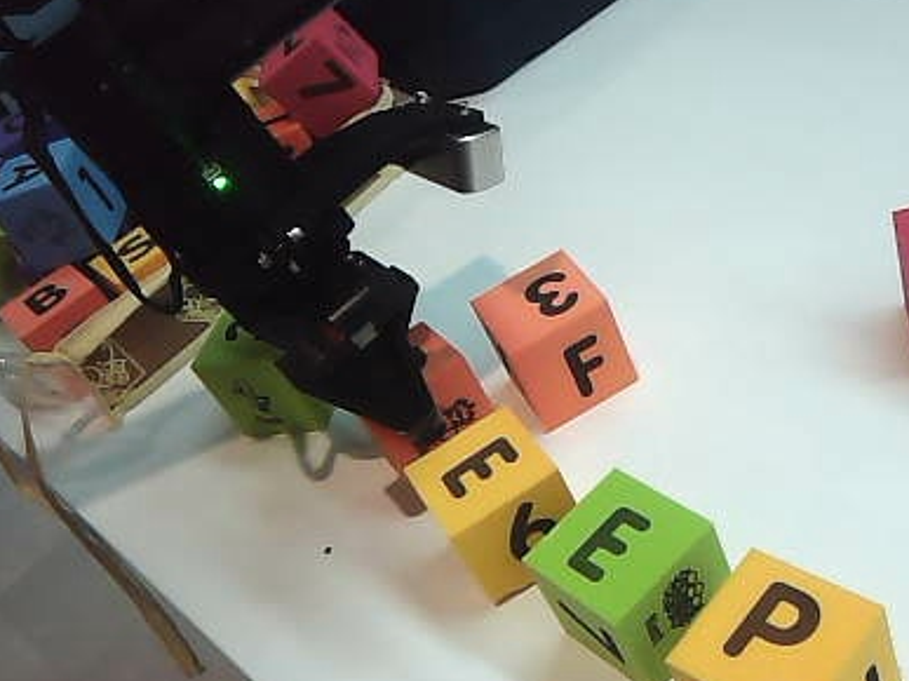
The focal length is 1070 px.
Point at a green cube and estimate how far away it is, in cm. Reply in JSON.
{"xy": [630, 567], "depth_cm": 36.6}
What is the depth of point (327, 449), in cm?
53.9
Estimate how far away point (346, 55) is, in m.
0.65
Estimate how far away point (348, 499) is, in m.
0.51
